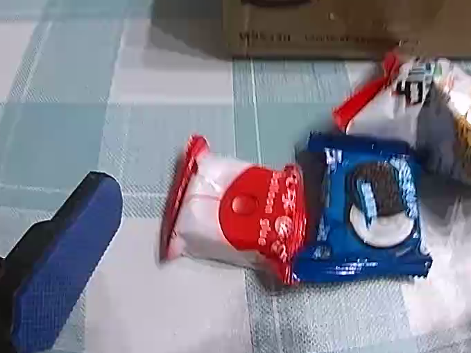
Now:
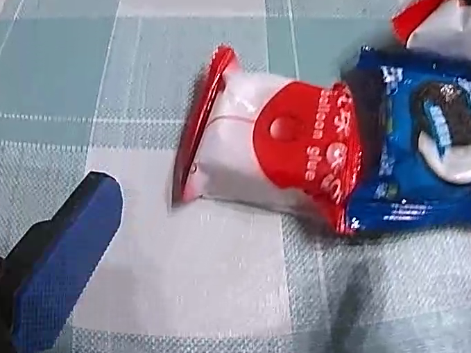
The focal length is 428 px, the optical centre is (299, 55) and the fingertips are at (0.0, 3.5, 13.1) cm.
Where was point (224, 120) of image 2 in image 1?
[196, 198]
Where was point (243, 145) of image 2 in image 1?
[211, 218]
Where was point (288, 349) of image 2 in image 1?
out of view
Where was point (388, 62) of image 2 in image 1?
[332, 145]
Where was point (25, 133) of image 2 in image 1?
[39, 202]
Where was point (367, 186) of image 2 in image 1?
[308, 248]
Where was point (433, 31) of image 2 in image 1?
[369, 119]
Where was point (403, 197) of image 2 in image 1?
[336, 258]
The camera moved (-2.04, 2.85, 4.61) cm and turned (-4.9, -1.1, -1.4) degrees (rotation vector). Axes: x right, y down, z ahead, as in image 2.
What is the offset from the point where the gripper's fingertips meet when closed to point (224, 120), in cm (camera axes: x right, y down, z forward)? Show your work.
Match in image 1: (196, 198)
Lens distortion: too large to triangulate
Estimated depth ~ 16.8 cm
Right of the camera = (x - centre x) * depth / focal length = (224 - 299) * 16.8 / 428 = -2.9 cm
Down from the camera = (y - centre y) * depth / focal length = (120 - 55) * 16.8 / 428 = 2.6 cm
Offset = (right, down, depth) - fingertips = (-2.9, 2.6, 16.8) - (0.0, 3.5, 13.1) = (-2.9, -0.9, 3.7) cm
Between the fingers? no
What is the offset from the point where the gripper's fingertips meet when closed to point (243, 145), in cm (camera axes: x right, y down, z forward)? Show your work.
Match in image 1: (211, 218)
Lens distortion: too large to triangulate
Estimated depth ~ 16.1 cm
Right of the camera = (x - centre x) * depth / focal length = (243 - 299) * 16.1 / 428 = -2.1 cm
Down from the camera = (y - centre y) * depth / focal length = (145 - 55) * 16.1 / 428 = 3.4 cm
Offset = (right, down, depth) - fingertips = (-2.1, 3.4, 16.1) - (0.0, 3.5, 13.1) = (-2.1, -0.1, 3.0) cm
Between the fingers? no
